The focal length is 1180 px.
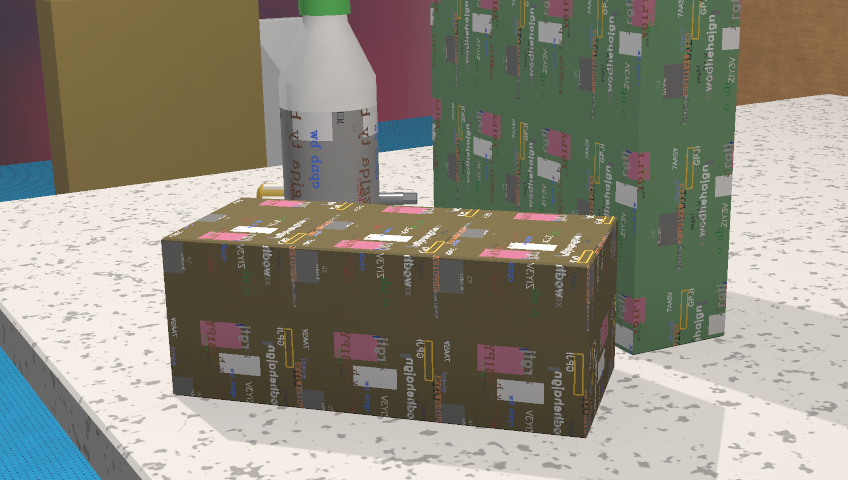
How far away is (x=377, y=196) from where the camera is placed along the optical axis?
2.323ft

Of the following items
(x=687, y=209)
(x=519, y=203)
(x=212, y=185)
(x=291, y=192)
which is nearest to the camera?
(x=687, y=209)

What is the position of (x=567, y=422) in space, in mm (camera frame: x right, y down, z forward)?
(58, 73, 475)

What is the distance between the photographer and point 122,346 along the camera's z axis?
589 mm

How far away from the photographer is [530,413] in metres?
0.478

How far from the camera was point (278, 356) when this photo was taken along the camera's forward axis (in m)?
0.506

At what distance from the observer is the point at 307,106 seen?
0.674 metres

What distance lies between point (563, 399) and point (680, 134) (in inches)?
5.84

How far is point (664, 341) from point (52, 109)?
305.4 cm

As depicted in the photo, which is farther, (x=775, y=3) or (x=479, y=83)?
(x=775, y=3)

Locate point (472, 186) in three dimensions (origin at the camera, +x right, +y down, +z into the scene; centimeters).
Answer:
(2.8, -3.1, 68.6)

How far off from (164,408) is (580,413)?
180 millimetres

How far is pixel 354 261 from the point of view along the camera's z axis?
0.484 meters

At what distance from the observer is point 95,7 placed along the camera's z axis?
3.258m

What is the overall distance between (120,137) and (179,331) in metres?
2.975

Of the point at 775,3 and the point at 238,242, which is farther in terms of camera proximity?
the point at 775,3

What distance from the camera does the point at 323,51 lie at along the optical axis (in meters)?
0.672

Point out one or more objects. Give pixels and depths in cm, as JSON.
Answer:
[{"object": "box", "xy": [396, 311], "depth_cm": 48.4}]
